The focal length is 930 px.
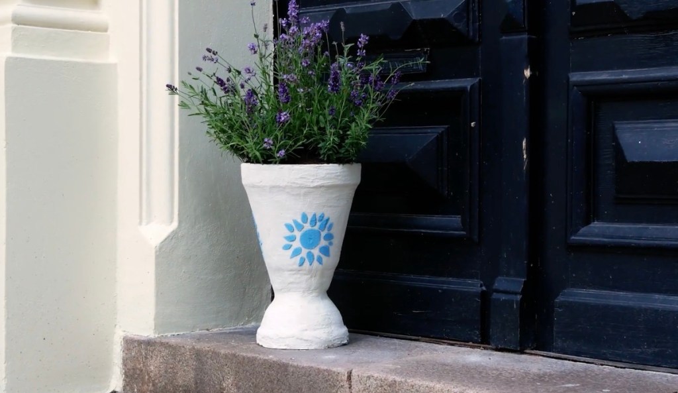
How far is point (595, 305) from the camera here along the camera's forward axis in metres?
2.29

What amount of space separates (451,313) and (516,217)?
33 cm

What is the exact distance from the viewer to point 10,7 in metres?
2.57

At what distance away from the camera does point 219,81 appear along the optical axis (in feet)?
8.07

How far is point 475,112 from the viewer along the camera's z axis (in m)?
2.48

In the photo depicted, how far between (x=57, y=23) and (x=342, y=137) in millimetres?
901

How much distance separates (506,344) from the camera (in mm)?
2393

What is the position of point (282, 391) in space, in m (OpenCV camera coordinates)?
(-0.14, 0.47, 2.26)

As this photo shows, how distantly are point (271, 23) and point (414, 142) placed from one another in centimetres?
67

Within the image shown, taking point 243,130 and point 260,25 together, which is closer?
point 243,130

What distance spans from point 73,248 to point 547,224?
131 cm

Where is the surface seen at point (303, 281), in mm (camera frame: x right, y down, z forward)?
(-92, 220, 2418)

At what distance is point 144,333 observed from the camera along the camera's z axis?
2.65m

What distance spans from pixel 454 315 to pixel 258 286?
66cm

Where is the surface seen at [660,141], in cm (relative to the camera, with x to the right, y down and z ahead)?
(75, -13, 218)

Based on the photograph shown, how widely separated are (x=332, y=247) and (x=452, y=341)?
1.41 feet

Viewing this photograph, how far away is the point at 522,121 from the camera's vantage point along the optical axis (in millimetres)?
2379

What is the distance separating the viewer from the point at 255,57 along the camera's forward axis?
2861mm

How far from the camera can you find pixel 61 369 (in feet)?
8.59

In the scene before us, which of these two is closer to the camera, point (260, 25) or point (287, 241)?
point (287, 241)
